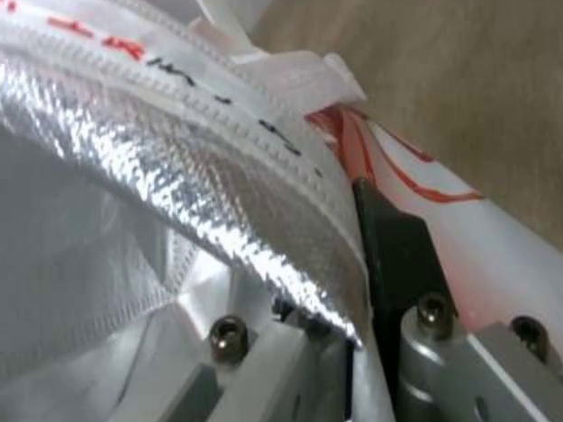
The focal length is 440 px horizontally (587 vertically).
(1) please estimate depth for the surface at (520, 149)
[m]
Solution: ~0.658 m
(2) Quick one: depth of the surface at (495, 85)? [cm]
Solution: ~74.6 cm
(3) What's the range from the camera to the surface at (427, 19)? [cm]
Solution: ~93.7 cm
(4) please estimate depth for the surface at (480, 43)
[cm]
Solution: ~81.2 cm
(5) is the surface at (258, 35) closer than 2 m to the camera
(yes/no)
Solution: yes
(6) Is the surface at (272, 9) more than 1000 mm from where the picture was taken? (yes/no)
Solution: yes
